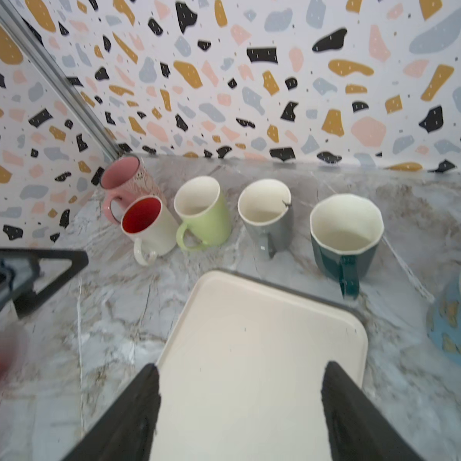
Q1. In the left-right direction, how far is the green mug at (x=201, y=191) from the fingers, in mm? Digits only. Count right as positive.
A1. -73

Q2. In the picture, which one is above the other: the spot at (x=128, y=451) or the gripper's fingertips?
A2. the gripper's fingertips

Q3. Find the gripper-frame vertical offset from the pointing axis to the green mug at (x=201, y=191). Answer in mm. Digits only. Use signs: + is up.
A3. -60

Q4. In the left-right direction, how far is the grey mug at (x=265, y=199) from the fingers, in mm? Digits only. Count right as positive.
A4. 36

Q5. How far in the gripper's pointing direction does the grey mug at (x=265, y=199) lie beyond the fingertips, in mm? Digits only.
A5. 329

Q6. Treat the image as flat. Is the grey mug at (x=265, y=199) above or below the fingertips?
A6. above

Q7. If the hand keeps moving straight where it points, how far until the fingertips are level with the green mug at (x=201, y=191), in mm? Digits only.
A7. 372

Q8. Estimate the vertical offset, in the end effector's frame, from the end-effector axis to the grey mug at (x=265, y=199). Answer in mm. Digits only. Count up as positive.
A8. -57

